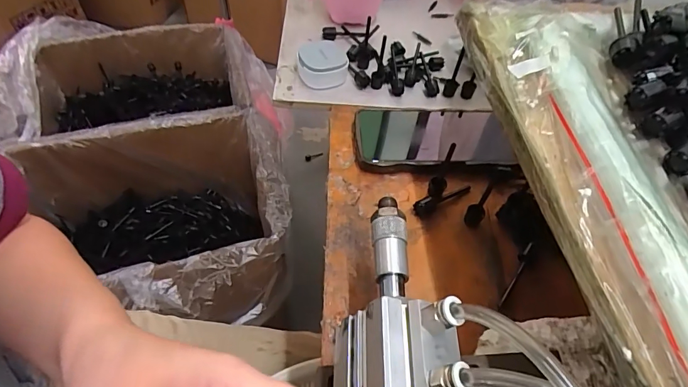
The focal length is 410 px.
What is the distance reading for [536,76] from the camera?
25.5cm

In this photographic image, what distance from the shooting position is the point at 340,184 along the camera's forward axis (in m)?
0.385

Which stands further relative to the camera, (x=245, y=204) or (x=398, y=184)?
(x=245, y=204)

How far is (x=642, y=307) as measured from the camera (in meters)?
0.165

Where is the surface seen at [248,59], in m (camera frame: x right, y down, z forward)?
(-0.250, -0.350, 1.079)

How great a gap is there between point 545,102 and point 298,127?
121.5cm

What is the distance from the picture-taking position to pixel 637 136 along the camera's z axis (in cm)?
22.6

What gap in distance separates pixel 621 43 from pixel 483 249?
7.00 inches

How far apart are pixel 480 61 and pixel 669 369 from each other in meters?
0.211

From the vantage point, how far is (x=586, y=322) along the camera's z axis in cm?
26.2

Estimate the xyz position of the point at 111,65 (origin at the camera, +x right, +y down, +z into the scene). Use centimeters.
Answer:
(-56.4, -31.0, 100.1)

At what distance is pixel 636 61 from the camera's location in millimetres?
247

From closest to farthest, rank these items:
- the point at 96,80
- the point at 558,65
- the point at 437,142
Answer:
the point at 558,65
the point at 437,142
the point at 96,80

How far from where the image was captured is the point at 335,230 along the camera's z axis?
354 mm

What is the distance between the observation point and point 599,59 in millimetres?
262

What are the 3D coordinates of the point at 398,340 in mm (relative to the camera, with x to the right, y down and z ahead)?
(27, 74, 209)

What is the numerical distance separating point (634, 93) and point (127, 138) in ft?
2.544

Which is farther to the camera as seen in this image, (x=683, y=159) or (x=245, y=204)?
(x=245, y=204)

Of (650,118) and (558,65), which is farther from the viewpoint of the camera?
(558,65)

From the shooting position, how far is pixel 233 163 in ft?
2.729

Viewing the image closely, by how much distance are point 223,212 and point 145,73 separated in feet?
1.324

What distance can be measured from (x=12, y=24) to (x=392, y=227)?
1795 mm

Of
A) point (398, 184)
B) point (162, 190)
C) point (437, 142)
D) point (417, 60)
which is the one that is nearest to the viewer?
point (398, 184)
